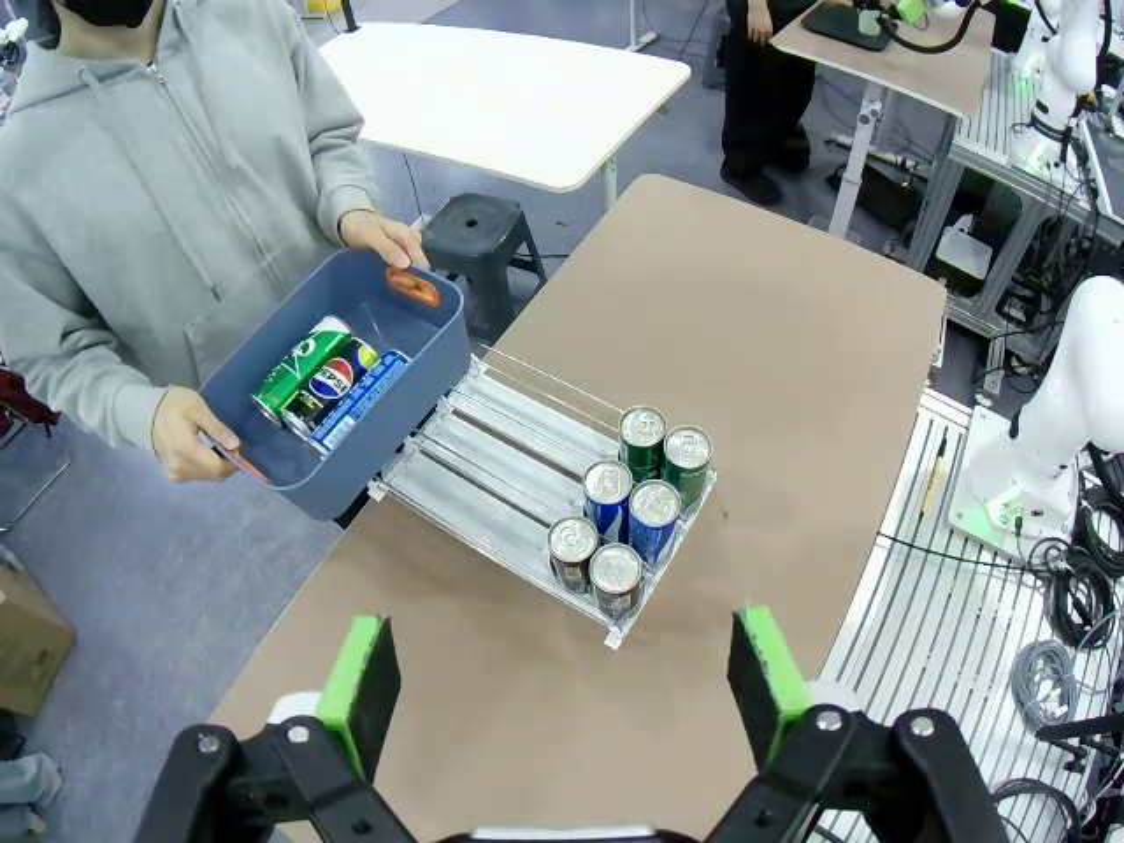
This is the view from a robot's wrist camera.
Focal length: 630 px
(1) Which is nearer the right edge of the frame, the green can at (329, 334) or the blue can at (654, 504)?
Solution: The blue can.
(2) An instruction says 'move ___ from the blue can at (654, 504) to reach the green can at (329, 334)' in the camera's view. Which word would make it wrong, right or left?
Solution: Right.
(3) Which one would leave more free room on a small plate if set down on it, the blue can at (654, 504) or the blue bin at (408, 311)?
Solution: The blue can.
(4) Suppose the wrist-camera picture is spun 180 degrees. Of the green can at (329, 334) or the blue can at (654, 504), which ends up closer to the image's bottom?
Solution: The green can.
